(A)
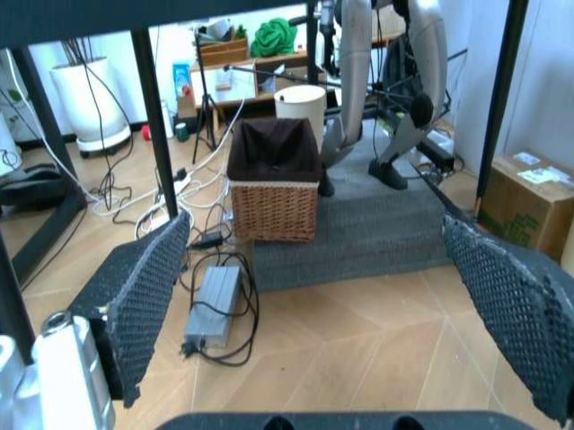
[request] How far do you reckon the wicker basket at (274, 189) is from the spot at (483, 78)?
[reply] About 1.210m.
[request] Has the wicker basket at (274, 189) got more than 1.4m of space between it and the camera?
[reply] Nope
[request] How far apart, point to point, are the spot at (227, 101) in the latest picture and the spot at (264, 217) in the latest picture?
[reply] 1.431m or so.
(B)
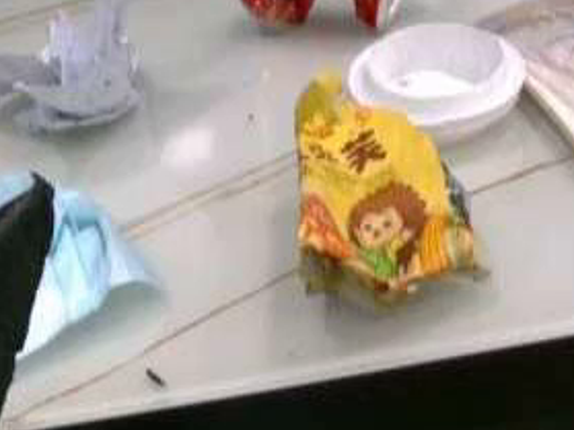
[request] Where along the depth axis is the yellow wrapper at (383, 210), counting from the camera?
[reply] Approximately 0.283m.
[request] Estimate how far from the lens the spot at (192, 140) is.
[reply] Estimated at 0.394m.
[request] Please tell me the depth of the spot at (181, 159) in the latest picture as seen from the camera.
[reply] I'd estimate 0.380m.
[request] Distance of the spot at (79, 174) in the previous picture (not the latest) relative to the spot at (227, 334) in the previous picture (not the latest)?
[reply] That's roughly 1.732m.
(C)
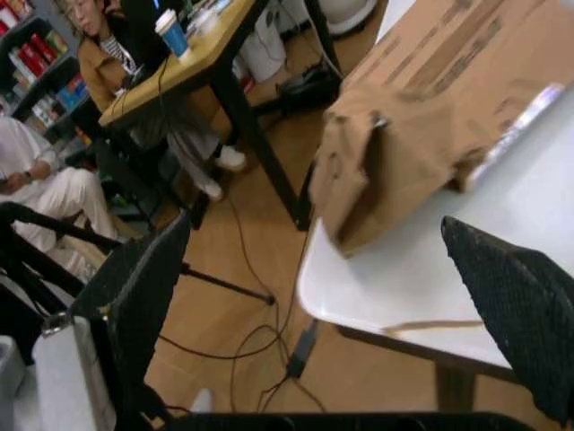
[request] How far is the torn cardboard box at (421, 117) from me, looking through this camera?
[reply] About 0.161m.
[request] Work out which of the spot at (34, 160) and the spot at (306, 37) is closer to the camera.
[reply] It's the spot at (34, 160).
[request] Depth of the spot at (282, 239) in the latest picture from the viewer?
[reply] Maybe 1.475m.
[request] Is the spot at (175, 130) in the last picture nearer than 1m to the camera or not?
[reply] Nope
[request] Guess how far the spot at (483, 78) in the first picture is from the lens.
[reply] The depth is 1.446m.
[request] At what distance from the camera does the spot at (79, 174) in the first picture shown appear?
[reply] That's 2.015m.
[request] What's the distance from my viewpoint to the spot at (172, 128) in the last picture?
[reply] About 1.646m.
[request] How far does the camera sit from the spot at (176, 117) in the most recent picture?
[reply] I'd say 1.630m.
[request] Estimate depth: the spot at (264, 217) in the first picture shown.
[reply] 1.033m or so.
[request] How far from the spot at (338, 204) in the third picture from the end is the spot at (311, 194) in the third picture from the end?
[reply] 0.270m
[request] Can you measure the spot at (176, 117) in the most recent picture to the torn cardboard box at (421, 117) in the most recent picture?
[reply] Straight line: 1.662m.
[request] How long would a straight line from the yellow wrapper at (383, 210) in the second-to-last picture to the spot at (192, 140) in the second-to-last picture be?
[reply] Close to 0.151m.
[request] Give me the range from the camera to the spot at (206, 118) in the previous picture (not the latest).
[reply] Somewhere near 0.412m.
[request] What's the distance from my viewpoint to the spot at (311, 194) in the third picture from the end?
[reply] It's roughly 1.007m from the lens.
